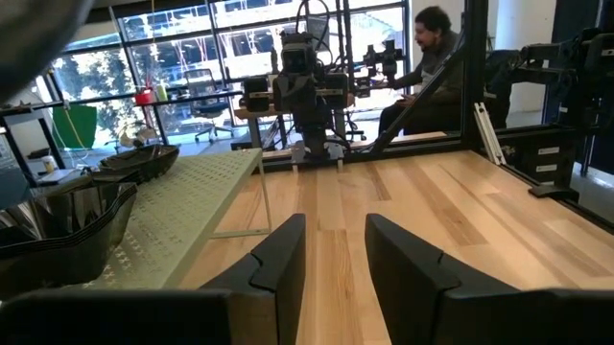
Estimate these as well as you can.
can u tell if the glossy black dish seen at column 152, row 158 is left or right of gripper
left
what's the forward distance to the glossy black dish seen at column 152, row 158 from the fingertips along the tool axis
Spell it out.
twenty-five centimetres
